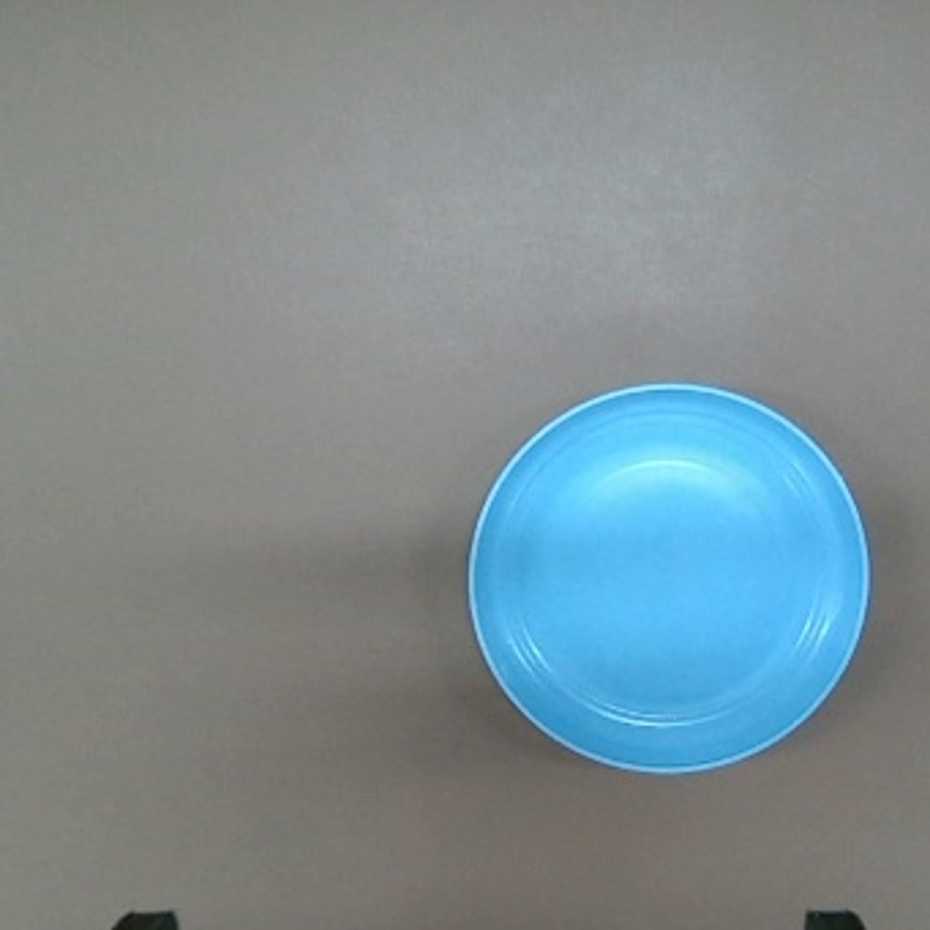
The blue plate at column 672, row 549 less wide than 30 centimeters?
Yes
